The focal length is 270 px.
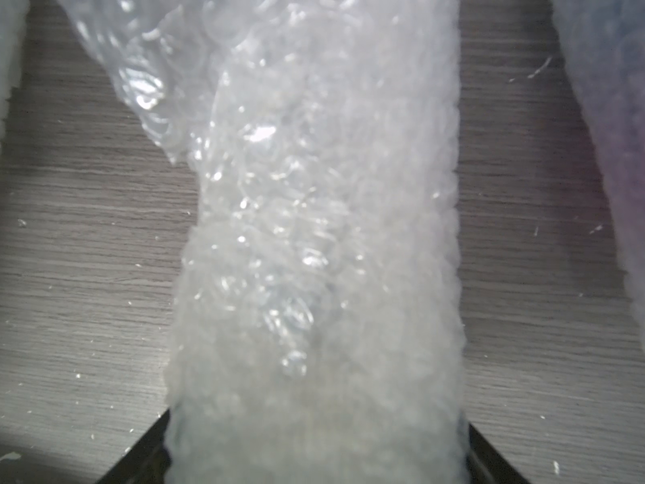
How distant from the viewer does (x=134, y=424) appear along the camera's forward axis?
0.464 ft

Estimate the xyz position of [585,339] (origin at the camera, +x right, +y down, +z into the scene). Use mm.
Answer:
(117, 41, 124)

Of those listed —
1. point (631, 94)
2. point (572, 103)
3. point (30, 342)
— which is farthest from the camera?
point (30, 342)

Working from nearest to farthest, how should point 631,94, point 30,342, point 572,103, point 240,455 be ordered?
point 240,455 → point 631,94 → point 572,103 → point 30,342

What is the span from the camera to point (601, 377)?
0.125 m

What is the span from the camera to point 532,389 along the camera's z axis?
127 millimetres

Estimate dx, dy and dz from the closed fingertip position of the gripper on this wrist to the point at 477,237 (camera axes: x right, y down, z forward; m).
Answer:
(0.072, -0.053, 0.030)

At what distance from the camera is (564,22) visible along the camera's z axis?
110mm

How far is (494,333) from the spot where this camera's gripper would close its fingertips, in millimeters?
88

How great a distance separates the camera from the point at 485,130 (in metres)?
0.122

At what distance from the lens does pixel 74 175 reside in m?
0.132

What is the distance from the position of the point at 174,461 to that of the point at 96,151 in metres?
0.136

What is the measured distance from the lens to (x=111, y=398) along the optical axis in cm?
14.1

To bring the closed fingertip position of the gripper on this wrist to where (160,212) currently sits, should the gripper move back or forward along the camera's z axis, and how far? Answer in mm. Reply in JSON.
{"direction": "forward", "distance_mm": 36}

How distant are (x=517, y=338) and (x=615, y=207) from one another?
0.206ft

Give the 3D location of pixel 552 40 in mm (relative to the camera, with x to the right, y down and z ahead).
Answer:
(97, -79, 118)

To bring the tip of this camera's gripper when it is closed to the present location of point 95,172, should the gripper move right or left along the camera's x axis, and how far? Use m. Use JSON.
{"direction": "left", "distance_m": 0.111}

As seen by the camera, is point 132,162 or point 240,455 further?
point 132,162

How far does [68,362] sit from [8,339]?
0.037m

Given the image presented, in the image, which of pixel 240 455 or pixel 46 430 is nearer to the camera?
pixel 240 455

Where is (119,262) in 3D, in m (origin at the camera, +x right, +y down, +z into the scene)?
(-0.103, 0.010, 0.134)

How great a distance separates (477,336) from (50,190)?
22.0 centimetres

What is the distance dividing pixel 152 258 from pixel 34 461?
0.133m

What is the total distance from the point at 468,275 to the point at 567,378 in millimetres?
62

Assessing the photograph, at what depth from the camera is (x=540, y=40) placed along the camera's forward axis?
118 millimetres

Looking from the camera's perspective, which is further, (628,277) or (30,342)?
(30,342)

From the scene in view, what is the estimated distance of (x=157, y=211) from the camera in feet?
0.429
